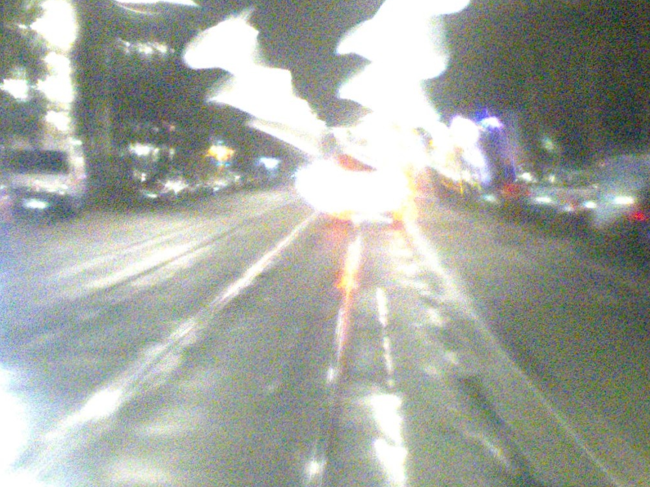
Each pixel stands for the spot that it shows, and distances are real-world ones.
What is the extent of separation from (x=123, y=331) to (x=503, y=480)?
31.0 ft

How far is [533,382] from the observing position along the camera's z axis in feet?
52.2

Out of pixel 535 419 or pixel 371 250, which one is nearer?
pixel 535 419

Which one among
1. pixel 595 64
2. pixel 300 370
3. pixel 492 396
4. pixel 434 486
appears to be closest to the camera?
pixel 434 486

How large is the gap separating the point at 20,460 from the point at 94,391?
10.00 ft

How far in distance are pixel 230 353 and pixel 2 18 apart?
4376cm

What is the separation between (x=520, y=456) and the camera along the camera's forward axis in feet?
37.7

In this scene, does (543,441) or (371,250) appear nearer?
(543,441)

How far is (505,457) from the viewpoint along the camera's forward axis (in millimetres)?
11585

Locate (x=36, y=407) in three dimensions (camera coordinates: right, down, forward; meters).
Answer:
(-1.78, 1.00, 13.82)

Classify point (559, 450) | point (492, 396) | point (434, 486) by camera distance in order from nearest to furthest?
point (434, 486), point (559, 450), point (492, 396)

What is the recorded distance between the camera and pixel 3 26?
59.6 m

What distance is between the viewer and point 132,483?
10426 mm

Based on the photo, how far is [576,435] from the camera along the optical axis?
499 inches

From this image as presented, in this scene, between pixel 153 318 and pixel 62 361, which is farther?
pixel 153 318

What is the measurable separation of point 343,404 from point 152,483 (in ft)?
11.1

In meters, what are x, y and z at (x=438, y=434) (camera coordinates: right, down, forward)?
(0.64, 1.08, 12.65)

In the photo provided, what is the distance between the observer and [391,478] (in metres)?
10.7

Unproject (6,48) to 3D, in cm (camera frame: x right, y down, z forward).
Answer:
(-854, -520, 5975)

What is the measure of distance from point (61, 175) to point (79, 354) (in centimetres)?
4648

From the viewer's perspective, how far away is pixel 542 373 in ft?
53.0

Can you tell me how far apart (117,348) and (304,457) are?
7220 millimetres

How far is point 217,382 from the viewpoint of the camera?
607 inches
